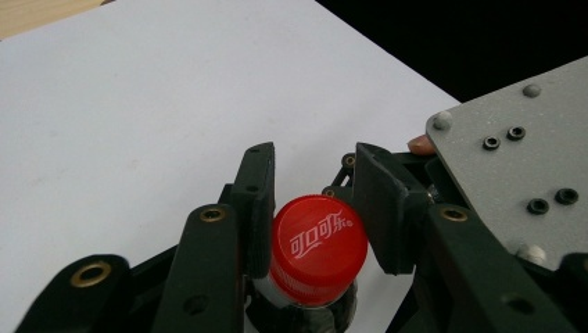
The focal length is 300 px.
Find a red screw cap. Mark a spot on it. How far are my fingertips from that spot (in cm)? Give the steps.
Where the fingertips would meet: pixel (320, 171), depth ≈ 11.2 cm
Red screw cap: pixel (318, 244), depth ≈ 9.1 cm
Forward = object depth - fingertip depth = 9.1 - 11.2 = -2.1 cm
Right of the fingertips ≈ -0.3 cm
Down from the fingertips ≈ 2.2 cm
Total distance = √(forward² + right² + down²) = √((-2.1)² + (-0.3)² + 2.2²) = 3.1 cm
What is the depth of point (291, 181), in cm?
32.3
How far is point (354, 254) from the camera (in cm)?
9.2
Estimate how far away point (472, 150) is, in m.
0.11
